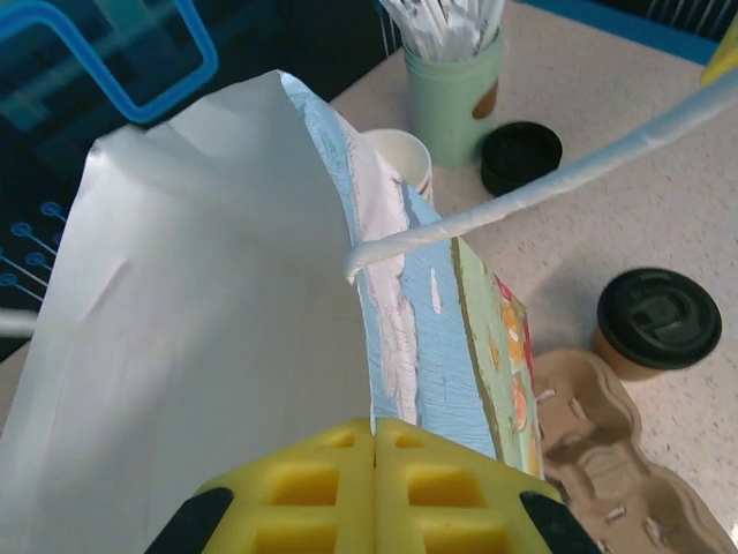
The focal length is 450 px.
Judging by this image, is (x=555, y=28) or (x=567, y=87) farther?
(x=555, y=28)

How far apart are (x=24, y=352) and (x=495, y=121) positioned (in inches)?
26.31

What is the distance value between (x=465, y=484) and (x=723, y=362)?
0.480 meters

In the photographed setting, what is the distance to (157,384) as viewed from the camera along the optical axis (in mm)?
233

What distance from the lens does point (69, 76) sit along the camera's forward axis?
446 millimetres

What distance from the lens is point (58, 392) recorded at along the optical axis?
22.8cm

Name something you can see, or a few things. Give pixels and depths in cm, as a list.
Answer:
- green stirrer cup (452, 98): 50.1 cm

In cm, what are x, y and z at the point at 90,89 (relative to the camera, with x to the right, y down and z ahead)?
(-29.1, -19.5, 46.5)

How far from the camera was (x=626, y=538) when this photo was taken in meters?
0.367

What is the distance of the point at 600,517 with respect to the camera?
373 millimetres

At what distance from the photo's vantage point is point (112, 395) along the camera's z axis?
23.2cm

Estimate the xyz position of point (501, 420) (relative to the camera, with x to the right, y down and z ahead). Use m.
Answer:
(0.062, 0.067, 0.208)

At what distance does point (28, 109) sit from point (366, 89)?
1.451 feet

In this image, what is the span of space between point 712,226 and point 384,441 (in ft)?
1.857

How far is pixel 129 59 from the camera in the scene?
474mm

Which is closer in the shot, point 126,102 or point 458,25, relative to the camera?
point 458,25

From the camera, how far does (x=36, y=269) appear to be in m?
0.530

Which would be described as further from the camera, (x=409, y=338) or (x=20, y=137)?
(x=20, y=137)
